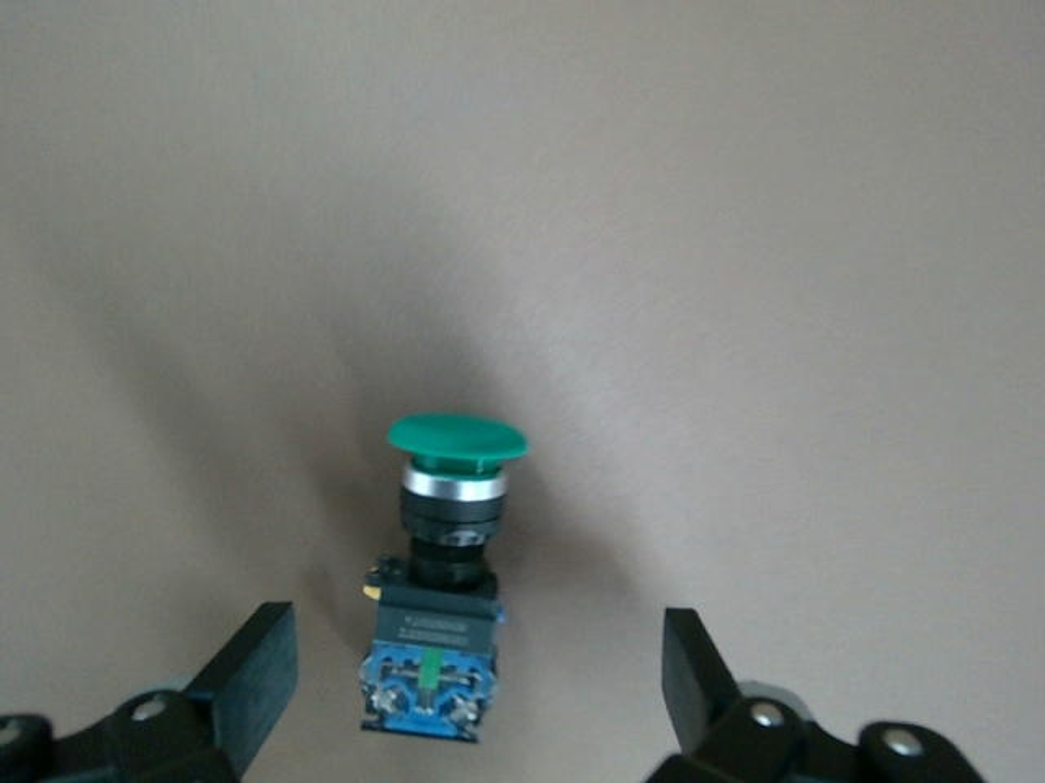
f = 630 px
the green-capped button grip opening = 16 mm
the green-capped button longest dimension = 36 mm
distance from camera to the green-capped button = 164 mm
